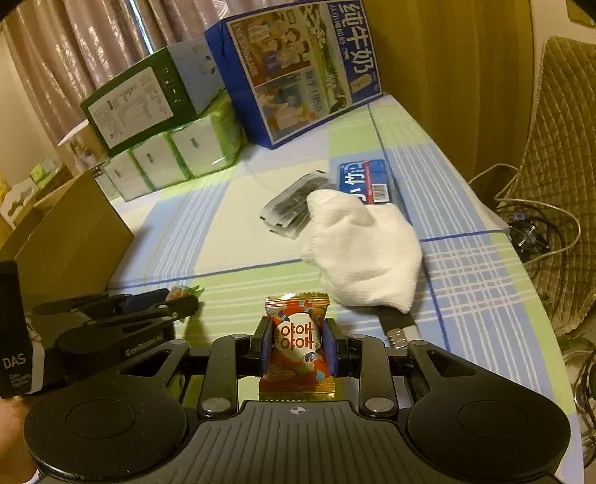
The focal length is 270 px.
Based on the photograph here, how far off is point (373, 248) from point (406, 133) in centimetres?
27.1

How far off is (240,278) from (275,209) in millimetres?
79

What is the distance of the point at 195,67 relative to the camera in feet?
1.150

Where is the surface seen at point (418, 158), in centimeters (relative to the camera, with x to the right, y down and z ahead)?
(15.4, -12.6, 31.3)

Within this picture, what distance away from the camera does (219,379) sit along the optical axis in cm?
6.9

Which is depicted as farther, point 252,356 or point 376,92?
point 376,92

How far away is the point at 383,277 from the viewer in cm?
18.5

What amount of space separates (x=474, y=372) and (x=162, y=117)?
1.522 feet

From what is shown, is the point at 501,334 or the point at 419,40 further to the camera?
the point at 419,40

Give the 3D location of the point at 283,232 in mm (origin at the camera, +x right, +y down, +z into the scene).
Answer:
(-13, -25, 279)

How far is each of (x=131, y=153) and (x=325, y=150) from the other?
1.070 ft

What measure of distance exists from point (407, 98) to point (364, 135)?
26.9 cm

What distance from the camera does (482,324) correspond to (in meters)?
0.165

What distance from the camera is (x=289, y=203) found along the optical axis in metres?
0.277

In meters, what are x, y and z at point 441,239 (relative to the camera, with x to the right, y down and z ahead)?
(0.129, -0.016, 0.225)

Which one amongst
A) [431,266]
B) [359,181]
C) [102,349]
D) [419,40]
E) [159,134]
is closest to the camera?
[102,349]

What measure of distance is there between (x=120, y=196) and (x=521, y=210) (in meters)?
0.993

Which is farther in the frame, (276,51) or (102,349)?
(276,51)

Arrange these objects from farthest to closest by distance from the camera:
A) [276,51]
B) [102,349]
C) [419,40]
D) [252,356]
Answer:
[419,40]
[276,51]
[102,349]
[252,356]

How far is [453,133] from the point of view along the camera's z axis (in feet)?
1.901

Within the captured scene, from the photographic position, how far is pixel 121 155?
0.393 metres

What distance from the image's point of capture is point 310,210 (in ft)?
0.708

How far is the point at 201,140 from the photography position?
385 millimetres
